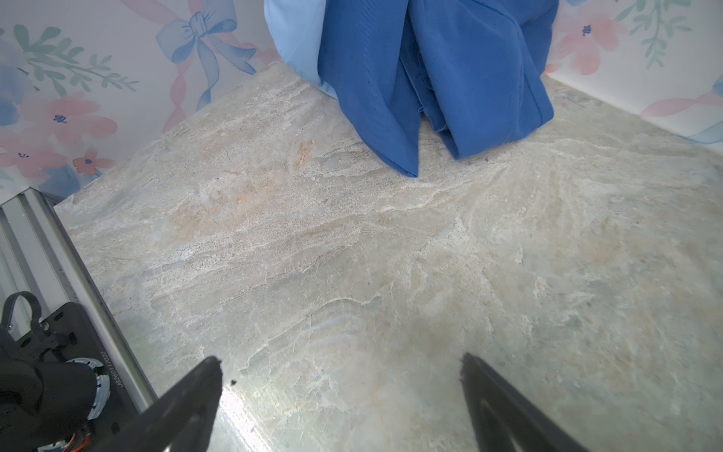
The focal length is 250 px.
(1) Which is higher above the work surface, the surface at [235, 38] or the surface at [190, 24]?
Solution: surface at [190, 24]
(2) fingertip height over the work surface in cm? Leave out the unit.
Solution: 19.1
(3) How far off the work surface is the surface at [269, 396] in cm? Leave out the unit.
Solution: 0.0
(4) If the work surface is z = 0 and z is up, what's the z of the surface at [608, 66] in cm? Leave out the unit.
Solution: 2.5
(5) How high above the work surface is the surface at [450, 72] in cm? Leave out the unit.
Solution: 8.9
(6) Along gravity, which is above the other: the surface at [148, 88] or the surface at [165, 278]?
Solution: surface at [148, 88]
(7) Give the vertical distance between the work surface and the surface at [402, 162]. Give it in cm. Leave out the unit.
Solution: 2.4
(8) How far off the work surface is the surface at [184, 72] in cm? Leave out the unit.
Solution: 2.6
